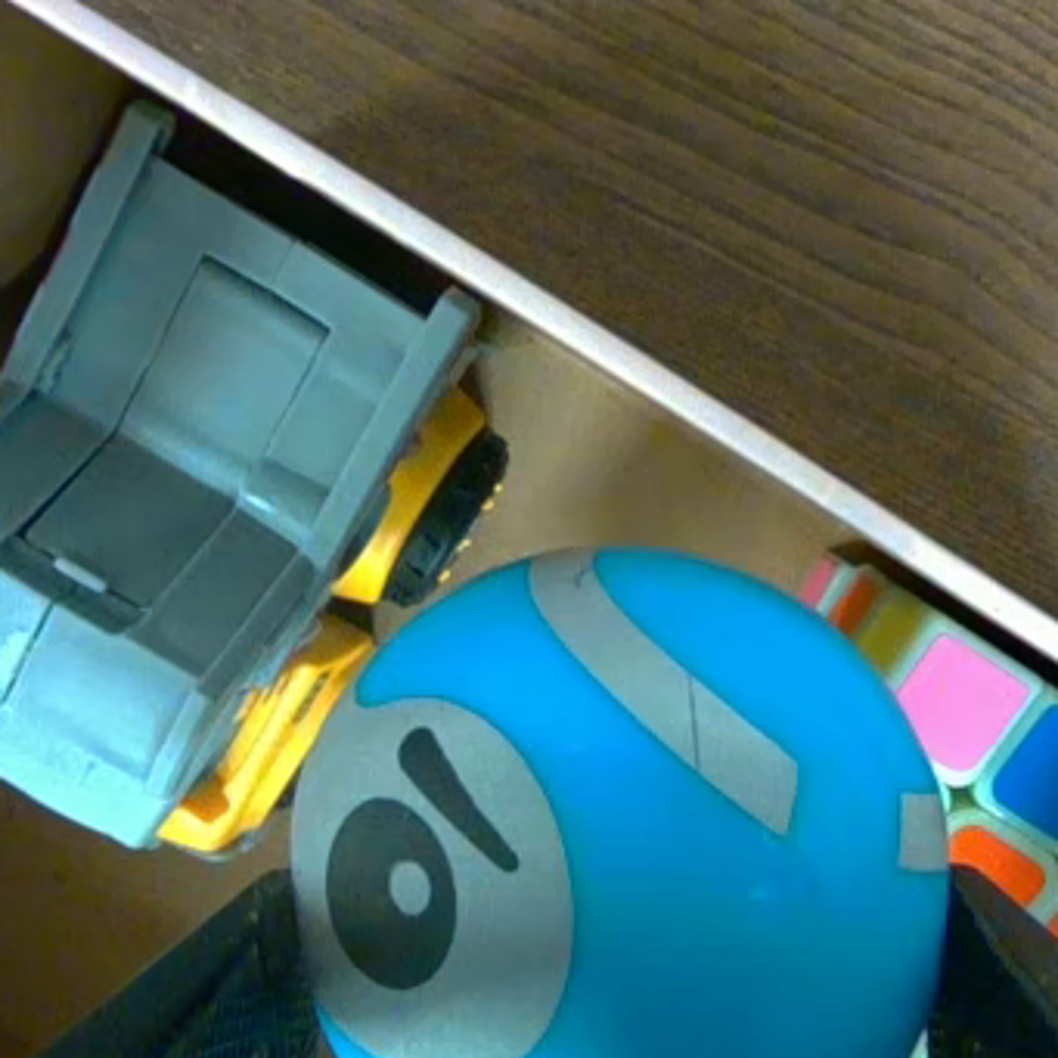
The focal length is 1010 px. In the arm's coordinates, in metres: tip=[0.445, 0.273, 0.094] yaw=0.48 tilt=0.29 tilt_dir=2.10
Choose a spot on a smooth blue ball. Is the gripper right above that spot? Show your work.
Smooth blue ball: at (631, 774)
Spot straight below the gripper: (587, 924)
Offset right in the image: about 0.003 m
Offset up in the image: about 0.022 m
Image right, in the arm's axes = (cos(yaw), sin(yaw)) = (cos(0.48), sin(0.48)) = (0.887, 0.462)
Image up, in the arm's axes = (-sin(yaw), cos(yaw)) = (-0.462, 0.887)
Move = offset right * image right + offset up * image up = 0.003 * (0.887, 0.462) + 0.022 * (-0.462, 0.887) = (-0.008, 0.021) m
Goal = tip + move = (0.445, 0.273) + (-0.008, 0.021) = (0.437, 0.294) m
Length of the move = sqrt((-0.008)^2 + 0.021^2) = 0.022 m
Lined up (within 0.02 m)? 0.022 >= 0.02, so no
